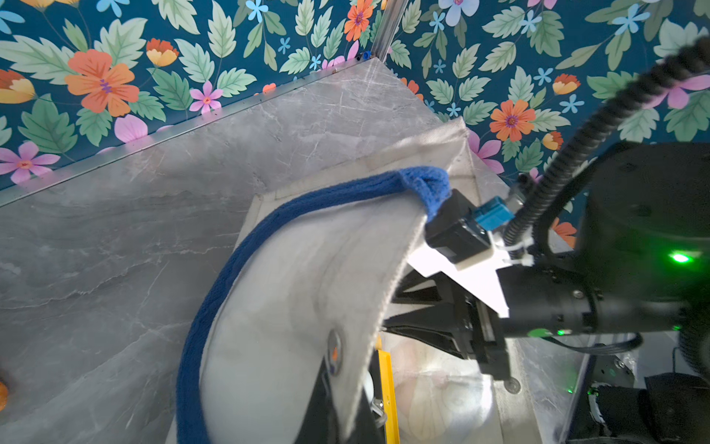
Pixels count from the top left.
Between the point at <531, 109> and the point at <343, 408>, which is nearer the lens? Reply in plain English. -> The point at <343, 408> is closest.
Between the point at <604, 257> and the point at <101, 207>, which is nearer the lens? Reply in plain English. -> The point at <604, 257> is closest.
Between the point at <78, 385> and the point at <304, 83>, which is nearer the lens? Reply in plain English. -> The point at <78, 385> is closest.
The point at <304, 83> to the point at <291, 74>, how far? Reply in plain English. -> Somewhere around 3.1 cm.
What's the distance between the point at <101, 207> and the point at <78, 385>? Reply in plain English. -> Approximately 20.0 cm.
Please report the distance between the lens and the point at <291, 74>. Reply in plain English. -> About 52.9 cm.
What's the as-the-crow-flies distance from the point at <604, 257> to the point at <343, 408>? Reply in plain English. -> They're about 16.4 cm apart.
